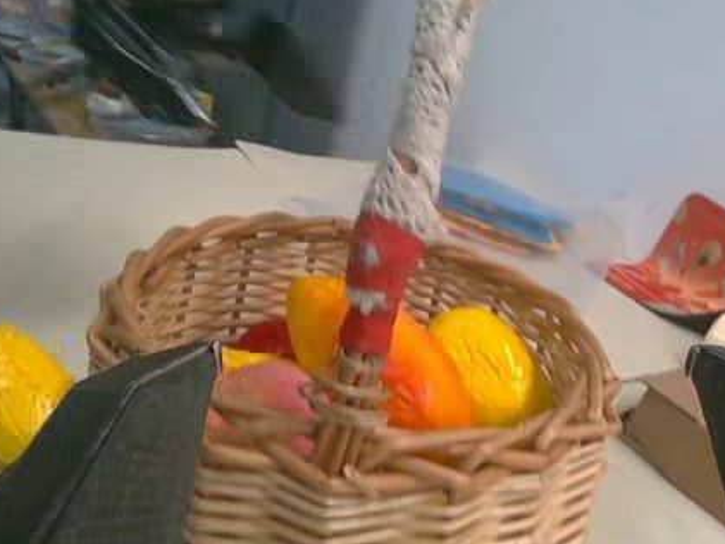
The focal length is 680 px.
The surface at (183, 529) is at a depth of 85 millimetres.
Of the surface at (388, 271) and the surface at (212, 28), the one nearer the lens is the surface at (388, 271).
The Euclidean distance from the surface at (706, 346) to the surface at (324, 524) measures 109 millimetres.
